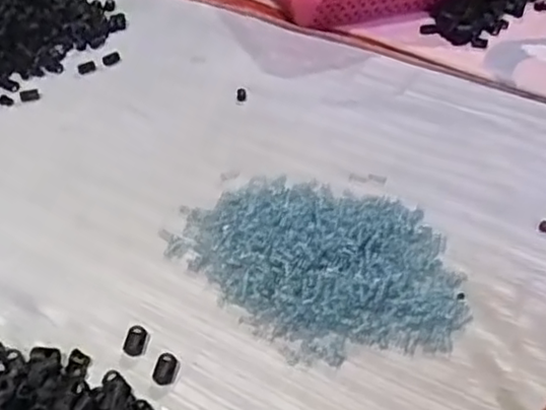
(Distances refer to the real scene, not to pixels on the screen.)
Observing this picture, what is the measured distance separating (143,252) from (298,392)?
177 mm

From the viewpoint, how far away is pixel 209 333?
50.5 centimetres

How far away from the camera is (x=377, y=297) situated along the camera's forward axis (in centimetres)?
51.7

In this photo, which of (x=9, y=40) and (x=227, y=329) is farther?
(x=9, y=40)

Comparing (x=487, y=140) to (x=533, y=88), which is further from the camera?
(x=533, y=88)

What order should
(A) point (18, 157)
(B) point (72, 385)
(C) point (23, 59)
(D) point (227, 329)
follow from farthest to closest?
1. (C) point (23, 59)
2. (A) point (18, 157)
3. (D) point (227, 329)
4. (B) point (72, 385)

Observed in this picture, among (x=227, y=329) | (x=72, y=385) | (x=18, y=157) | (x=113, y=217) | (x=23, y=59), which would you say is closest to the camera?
(x=72, y=385)

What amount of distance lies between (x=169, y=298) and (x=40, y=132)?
26.4 cm

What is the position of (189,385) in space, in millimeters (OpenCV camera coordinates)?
(-58, 123, 472)

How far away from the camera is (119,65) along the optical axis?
0.758 m

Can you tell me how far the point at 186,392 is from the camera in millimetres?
467

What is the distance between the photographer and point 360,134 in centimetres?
68.4

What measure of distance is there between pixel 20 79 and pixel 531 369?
0.581 m

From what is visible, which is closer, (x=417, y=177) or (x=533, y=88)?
(x=417, y=177)

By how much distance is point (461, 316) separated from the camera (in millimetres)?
519

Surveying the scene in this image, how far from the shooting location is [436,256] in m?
0.563

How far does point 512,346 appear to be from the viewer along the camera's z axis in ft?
1.631

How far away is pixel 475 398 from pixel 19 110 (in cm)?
52.2

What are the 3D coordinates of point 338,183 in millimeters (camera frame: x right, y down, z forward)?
(62, -21, 631)

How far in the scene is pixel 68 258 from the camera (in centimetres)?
55.3

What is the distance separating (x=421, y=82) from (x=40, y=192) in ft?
1.412

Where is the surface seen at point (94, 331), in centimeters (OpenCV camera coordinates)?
(-13.0, 9.2, 49.9)

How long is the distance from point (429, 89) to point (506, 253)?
245 millimetres
